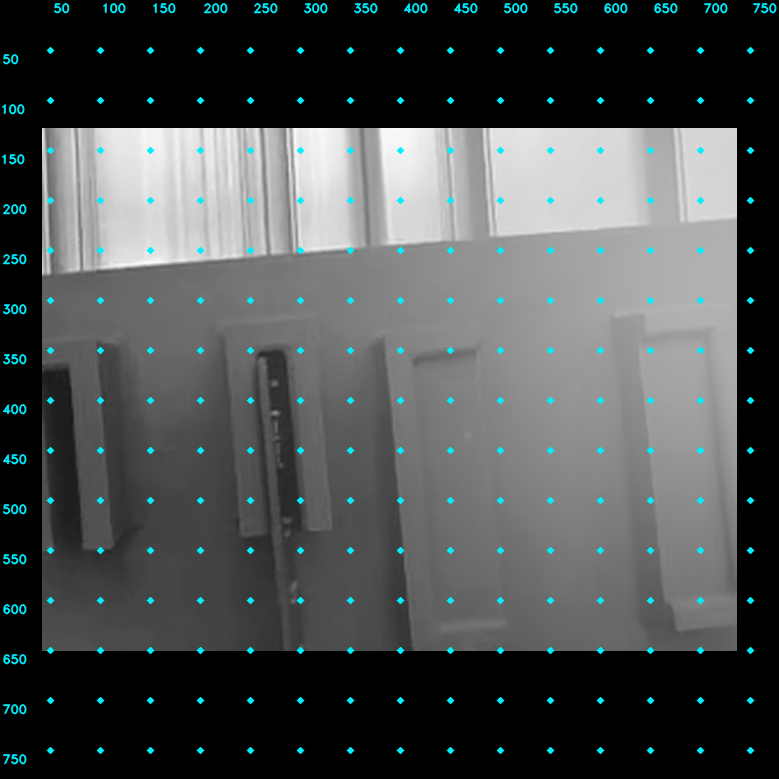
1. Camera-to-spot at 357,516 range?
Approx. 17.0 cm.
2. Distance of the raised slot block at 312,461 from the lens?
Approx. 15.0 cm.
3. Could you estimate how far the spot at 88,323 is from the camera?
Approx. 16.3 cm.
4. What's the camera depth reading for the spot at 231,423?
Approx. 16.6 cm.
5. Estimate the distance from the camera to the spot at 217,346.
Approx. 16.6 cm.
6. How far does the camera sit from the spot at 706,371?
Approx. 17.4 cm.
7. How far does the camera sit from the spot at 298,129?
Approx. 18.0 cm.
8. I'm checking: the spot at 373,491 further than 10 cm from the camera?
Yep.
